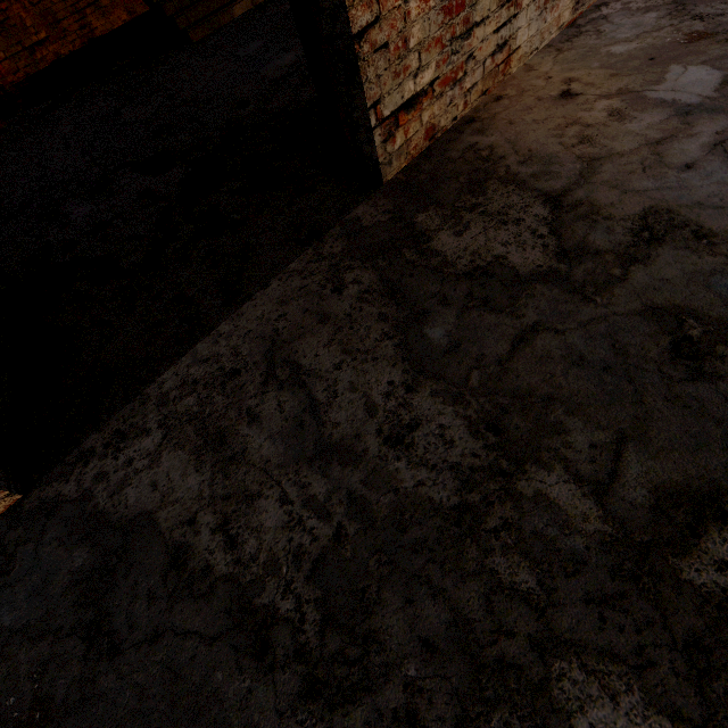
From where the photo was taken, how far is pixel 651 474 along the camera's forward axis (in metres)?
1.08

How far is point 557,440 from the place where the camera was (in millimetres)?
1192

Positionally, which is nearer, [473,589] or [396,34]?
[473,589]

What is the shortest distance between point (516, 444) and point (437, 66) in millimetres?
2102

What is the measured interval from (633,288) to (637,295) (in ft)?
0.12

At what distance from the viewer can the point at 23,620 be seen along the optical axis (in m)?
1.31

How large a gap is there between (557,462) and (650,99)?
2193 millimetres

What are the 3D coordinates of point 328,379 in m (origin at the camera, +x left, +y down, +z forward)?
(0.15, 0.07, 1.54)

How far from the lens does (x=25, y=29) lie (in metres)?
6.54

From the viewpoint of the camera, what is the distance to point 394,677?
0.98 metres

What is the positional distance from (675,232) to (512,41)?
180cm

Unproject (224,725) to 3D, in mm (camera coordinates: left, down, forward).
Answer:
(387, 1003, 1011)

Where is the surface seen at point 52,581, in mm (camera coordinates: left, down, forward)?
(1160, 812, 1357)

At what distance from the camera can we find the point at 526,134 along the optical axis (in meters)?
2.12

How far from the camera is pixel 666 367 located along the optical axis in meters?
1.23

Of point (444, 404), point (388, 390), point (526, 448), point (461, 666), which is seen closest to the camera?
point (461, 666)

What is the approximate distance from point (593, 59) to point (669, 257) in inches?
71.9

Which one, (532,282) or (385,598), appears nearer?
(385,598)

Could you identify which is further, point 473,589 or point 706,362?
point 706,362

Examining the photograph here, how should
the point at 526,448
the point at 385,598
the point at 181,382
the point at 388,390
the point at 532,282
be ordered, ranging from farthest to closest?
the point at 181,382, the point at 532,282, the point at 388,390, the point at 526,448, the point at 385,598

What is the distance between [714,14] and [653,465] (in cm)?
311

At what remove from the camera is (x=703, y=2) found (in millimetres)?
2412

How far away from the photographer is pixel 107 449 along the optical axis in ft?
5.34
